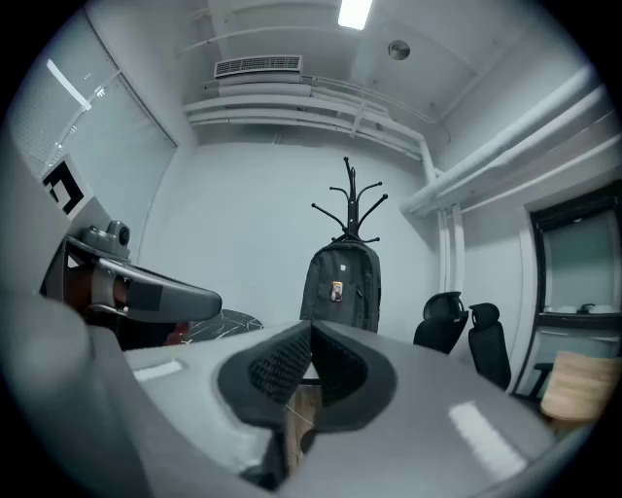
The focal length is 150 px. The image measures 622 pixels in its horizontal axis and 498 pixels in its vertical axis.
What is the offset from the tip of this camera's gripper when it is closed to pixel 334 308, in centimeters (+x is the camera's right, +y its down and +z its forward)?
(9.1, 17.8, 42.1)

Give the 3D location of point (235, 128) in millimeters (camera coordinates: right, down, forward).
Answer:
(-1034, -1604, 1522)

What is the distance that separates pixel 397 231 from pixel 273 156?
1665 millimetres

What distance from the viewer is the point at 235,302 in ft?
4.111

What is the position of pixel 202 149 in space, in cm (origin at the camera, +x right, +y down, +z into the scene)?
(-144.2, -129.5, 144.2)

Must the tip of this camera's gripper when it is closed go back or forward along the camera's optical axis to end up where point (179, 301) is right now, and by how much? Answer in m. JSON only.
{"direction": "back", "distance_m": 0.022}

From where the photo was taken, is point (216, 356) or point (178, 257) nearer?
point (216, 356)

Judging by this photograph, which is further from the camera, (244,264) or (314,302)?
(244,264)

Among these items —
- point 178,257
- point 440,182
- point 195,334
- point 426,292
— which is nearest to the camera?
point 195,334

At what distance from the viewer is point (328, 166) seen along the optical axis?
1.547 m

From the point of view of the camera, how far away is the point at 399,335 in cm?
135.6

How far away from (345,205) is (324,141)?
915 millimetres

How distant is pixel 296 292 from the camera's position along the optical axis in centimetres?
132.2

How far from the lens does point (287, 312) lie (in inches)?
50.59

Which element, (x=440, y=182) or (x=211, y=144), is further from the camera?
(x=211, y=144)

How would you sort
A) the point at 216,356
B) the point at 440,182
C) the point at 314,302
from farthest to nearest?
the point at 440,182 > the point at 314,302 > the point at 216,356

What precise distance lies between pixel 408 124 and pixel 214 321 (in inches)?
110.15

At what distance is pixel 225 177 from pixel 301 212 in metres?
0.966

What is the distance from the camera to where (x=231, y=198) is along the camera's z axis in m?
1.386

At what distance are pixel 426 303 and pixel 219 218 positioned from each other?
1.852 metres

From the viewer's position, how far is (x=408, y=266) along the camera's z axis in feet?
4.857

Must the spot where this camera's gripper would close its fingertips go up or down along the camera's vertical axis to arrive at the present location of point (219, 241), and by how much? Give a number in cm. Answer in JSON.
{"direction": "up", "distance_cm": 11.4}

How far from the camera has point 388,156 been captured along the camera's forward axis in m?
1.676

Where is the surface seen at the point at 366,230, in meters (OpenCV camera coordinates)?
(0.572, -0.188, 1.485)

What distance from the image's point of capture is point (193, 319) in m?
0.095

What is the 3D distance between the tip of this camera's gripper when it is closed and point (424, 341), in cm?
90.5

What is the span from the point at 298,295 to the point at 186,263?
1224 mm
